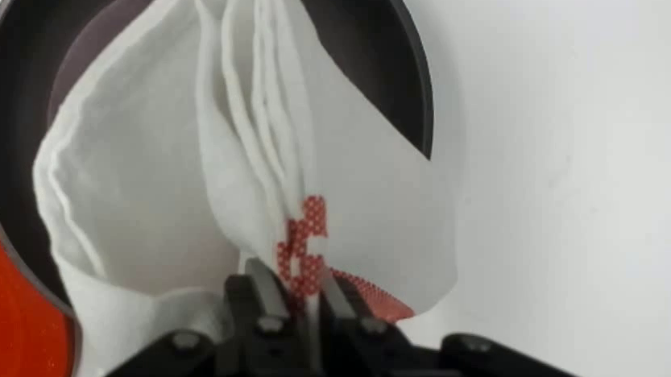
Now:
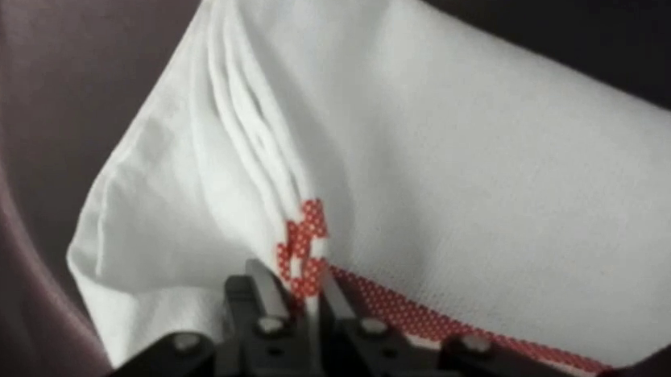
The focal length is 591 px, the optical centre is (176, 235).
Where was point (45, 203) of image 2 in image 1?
hidden
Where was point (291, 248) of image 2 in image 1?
moved
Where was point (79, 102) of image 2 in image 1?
hidden
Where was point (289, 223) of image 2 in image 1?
moved
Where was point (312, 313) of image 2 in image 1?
moved
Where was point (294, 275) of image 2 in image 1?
moved
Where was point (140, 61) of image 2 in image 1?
hidden
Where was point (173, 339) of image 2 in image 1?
on the gripper
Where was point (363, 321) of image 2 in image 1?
on the gripper
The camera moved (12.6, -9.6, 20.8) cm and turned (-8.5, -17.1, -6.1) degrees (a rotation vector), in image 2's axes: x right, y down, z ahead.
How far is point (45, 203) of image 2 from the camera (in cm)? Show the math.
Same point in image 1: hidden, so can't triangulate
Depth ≈ 24.5 cm
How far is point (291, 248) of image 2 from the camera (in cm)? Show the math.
Same point in image 1: it moved, so can't triangulate
Depth ≈ 15.2 cm
